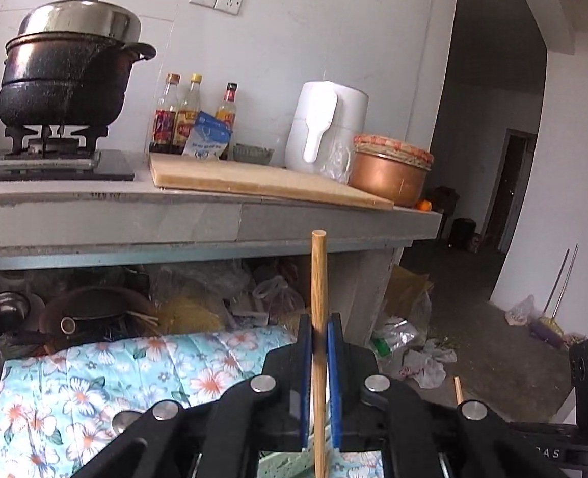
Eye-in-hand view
Query: Depth estimate for the spot at pixel 72,311, please. [meters]
Result: approximately 0.54 m
Query: Give me the range from the camera to the spot at pixel 551,144. [meters]
Result: approximately 1.84 m
Query: How far would I have to move to get from the spot at pixel 72,311 to the spot at pixel 518,30 in a straight line? [meters]
Result: approximately 4.40 m
Query: From where the camera stands, is the spot at pixel 518,30 or the spot at pixel 214,375 closer?
Result: the spot at pixel 214,375
Query: depth from camera for the spot at pixel 508,160
[meters]
Result: approximately 4.02 m
Query: please estimate depth for the spot at pixel 353,437
[meters]
Result: approximately 0.06 m
